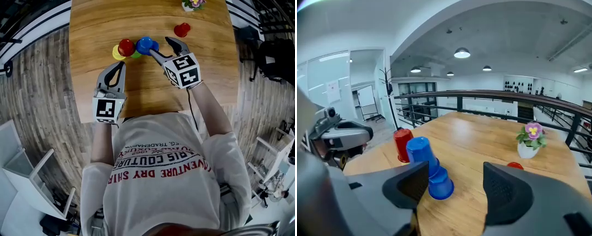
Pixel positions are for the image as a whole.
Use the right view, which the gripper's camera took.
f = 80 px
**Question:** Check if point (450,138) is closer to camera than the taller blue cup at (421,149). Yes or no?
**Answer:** no

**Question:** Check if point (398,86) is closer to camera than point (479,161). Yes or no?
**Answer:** no

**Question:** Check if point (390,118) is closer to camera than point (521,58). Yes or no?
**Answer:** yes

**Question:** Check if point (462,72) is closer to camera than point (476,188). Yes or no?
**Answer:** no

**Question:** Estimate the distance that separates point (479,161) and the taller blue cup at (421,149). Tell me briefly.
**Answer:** The distance is about 24 cm.

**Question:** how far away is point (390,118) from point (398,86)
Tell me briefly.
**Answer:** About 382 cm, straight-line.

